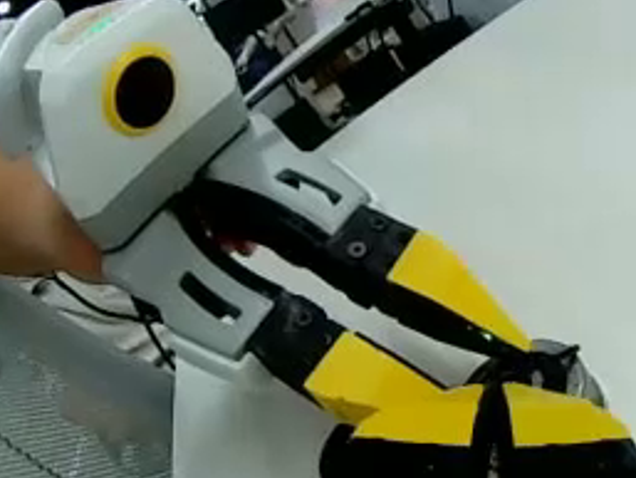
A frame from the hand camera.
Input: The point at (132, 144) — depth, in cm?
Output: 16
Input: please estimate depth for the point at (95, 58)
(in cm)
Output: 14
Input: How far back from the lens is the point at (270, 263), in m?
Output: 0.43
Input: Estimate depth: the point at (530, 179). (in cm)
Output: 26
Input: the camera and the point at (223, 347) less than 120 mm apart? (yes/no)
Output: No
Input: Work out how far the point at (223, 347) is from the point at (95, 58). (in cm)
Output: 9
